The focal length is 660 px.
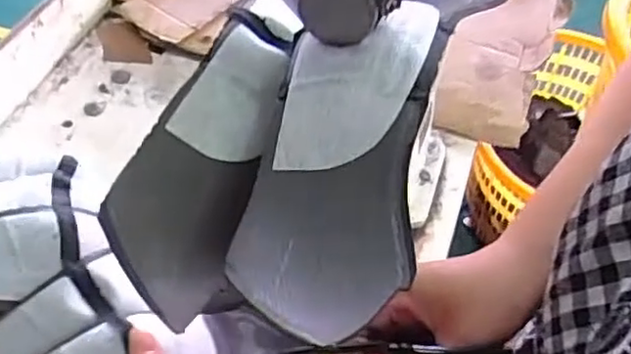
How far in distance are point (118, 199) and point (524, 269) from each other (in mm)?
254

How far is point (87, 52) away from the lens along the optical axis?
0.834 metres

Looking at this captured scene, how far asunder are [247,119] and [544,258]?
206 millimetres

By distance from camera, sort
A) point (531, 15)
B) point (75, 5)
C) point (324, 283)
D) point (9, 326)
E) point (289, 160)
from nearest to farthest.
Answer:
1. point (324, 283)
2. point (289, 160)
3. point (9, 326)
4. point (75, 5)
5. point (531, 15)

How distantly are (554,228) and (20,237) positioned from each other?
346mm

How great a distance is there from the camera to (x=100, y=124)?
2.521 ft

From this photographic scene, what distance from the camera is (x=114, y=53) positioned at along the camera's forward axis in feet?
2.757

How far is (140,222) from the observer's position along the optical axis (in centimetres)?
30.9

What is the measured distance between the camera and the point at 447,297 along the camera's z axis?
420 millimetres

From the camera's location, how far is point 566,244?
0.320 m

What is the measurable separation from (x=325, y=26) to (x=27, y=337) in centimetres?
26.7

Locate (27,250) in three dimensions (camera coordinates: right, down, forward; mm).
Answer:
(-193, 49, 420)

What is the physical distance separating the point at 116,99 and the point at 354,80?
54.0cm

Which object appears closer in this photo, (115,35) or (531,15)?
(115,35)

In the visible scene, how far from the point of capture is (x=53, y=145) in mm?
732

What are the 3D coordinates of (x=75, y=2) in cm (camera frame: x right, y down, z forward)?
(-30.4, -22.2, 81.2)

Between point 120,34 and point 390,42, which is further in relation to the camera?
point 120,34

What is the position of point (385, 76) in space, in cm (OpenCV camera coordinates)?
(3.3, -4.8, 32.4)

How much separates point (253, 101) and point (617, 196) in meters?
0.176

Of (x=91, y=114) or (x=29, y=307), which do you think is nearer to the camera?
(x=29, y=307)

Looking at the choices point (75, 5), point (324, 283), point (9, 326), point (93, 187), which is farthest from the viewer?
point (75, 5)

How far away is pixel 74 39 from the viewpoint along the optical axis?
83.3 centimetres

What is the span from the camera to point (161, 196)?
32.0 centimetres
